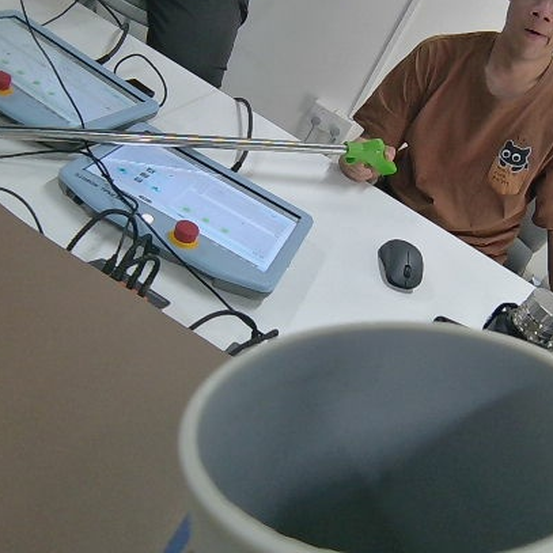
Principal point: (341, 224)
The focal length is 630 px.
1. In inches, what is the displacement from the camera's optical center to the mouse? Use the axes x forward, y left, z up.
(38.3, -3.7, -2.4)
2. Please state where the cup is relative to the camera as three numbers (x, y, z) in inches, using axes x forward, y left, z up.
(6.2, -0.1, -2.1)
